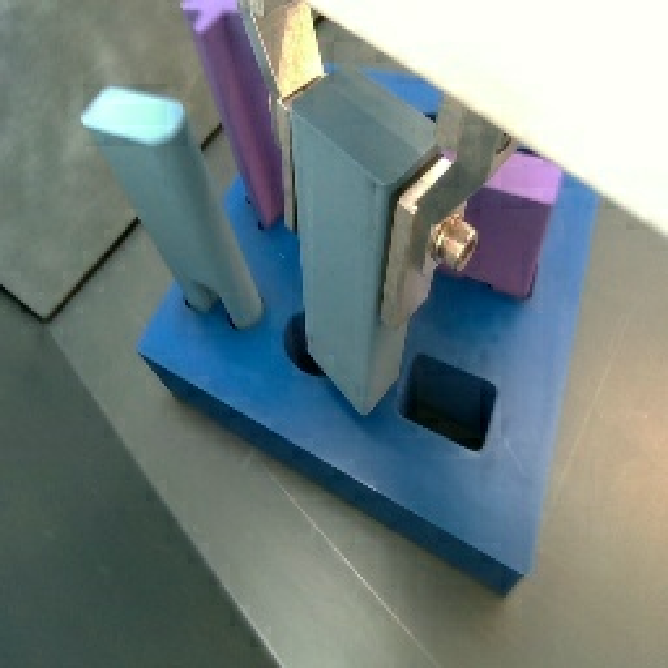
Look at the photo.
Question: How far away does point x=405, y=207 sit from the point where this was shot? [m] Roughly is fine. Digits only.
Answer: 0.11

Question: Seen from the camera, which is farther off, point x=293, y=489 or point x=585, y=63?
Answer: point x=293, y=489

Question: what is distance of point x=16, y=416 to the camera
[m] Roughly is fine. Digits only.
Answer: 0.23

